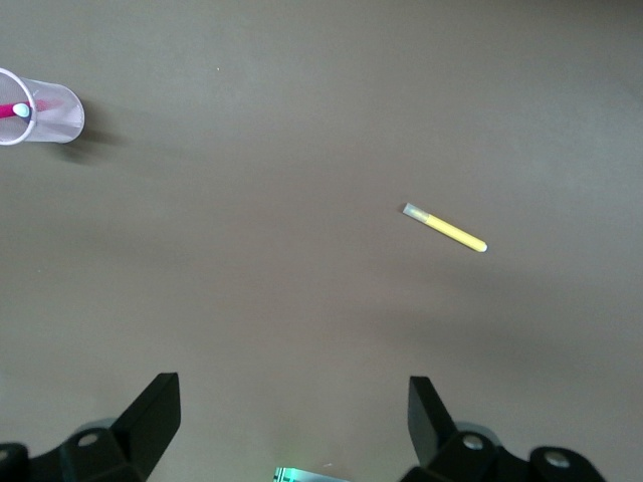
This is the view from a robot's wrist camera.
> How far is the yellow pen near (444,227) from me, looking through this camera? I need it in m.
The yellow pen near (444,227) sits about 0.556 meters away.
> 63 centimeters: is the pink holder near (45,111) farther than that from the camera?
No.
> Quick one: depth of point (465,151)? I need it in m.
0.538 meters.
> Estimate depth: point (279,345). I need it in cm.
It's 62.6 centimeters away.
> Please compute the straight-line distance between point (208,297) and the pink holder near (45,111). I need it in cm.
Around 32.9 centimeters.
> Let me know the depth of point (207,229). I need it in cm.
58.9 centimeters, roughly.
